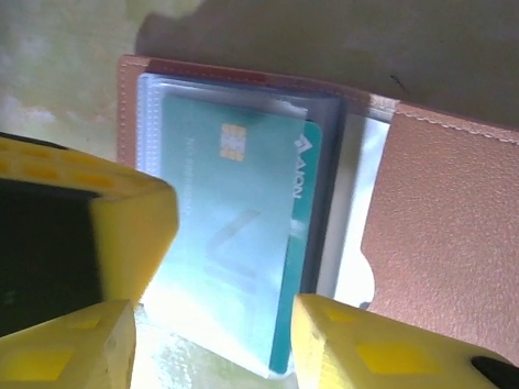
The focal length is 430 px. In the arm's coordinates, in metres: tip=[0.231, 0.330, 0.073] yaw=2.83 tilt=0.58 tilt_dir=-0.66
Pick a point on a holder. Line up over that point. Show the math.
Holder: pixel (466, 215)
Spot straight below the gripper: (289, 238)
Offset right in the picture ≈ 0.046 m
Offset up in the picture ≈ 0.011 m
Picture right, in the arm's axes = (cos(yaw), sin(yaw)) = (cos(2.83), sin(2.83)) = (-0.952, 0.307)
Picture up, in the arm's axes = (-sin(yaw), cos(yaw)) = (-0.307, -0.952)
Move = offset right × picture right + offset up × picture up = 0.046 × (-0.952, 0.307) + 0.011 × (-0.307, -0.952) = (-0.047, 0.004) m
Goal = tip + move = (0.231, 0.330) + (-0.047, 0.004) = (0.184, 0.334) m
Distance to move = √((-0.047)² + 0.004²) = 0.047 m
Lined up already (within 0.02 m)? 0.047 ≥ 0.02, so no
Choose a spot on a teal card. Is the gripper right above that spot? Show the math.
Teal card: pixel (235, 226)
Spot straight below the gripper: (289, 238)
Offset right in the picture ≈ -0.018 m
Offset up in the picture ≈ 0.000 m
Picture right, in the arm's axes = (cos(yaw), sin(yaw)) = (cos(2.83), sin(2.83)) = (-0.952, 0.307)
Picture up, in the arm's axes = (-sin(yaw), cos(yaw)) = (-0.307, -0.952)
Move = offset right × picture right + offset up × picture up = -0.018 × (-0.952, 0.307) + 0.000 × (-0.307, -0.952) = (0.017, -0.006) m
Goal = tip + move = (0.231, 0.330) + (0.017, -0.006) = (0.248, 0.324) m
Distance to move = √(0.017² + (-0.006)²) = 0.018 m
Lined up (within 0.02 m)? 0.018 < 0.02, so yes
